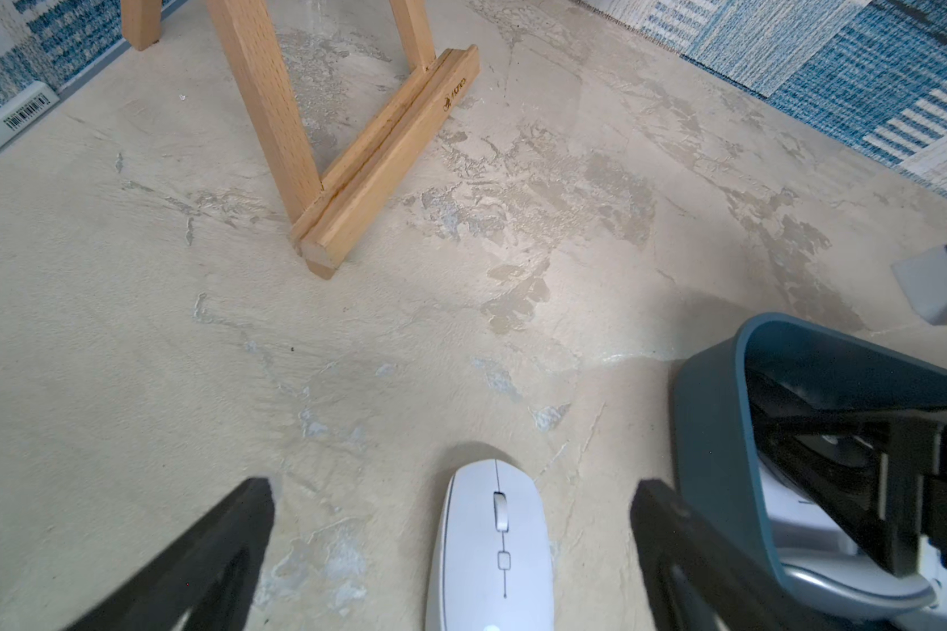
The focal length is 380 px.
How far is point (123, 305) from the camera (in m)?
0.202
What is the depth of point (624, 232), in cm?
31.9
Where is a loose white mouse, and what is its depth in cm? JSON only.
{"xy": [490, 540], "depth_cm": 17.9}
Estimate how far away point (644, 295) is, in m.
0.298
